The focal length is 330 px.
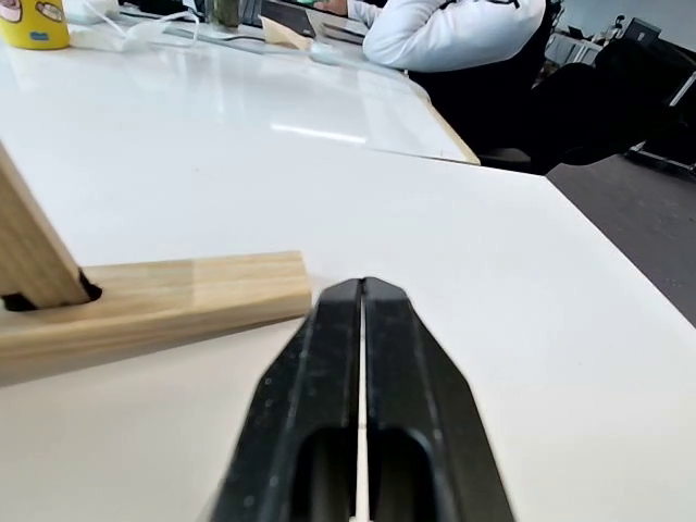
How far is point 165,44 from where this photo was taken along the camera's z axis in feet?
1.542

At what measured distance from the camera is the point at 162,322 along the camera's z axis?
150 millimetres

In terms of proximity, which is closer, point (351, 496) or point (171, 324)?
point (351, 496)

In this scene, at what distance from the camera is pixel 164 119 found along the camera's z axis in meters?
0.311

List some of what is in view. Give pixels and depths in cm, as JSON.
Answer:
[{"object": "leg", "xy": [163, 310], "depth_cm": 14.9}]

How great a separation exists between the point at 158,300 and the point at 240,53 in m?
0.524

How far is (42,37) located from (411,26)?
56.0 cm

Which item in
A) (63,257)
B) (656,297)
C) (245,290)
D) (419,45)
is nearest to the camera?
(63,257)

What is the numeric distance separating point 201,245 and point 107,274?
0.189ft

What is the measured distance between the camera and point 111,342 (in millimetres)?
145

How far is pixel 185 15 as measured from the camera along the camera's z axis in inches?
23.28

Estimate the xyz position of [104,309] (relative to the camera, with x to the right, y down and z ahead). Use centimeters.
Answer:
(-10.7, 1.4, 14.2)

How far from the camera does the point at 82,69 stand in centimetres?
35.7

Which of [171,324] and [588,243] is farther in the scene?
[588,243]

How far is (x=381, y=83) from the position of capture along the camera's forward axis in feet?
1.947

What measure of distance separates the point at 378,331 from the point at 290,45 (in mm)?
707

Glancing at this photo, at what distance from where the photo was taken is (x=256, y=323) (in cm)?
17.6

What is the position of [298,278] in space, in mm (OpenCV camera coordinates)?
(-31, 1, 183)
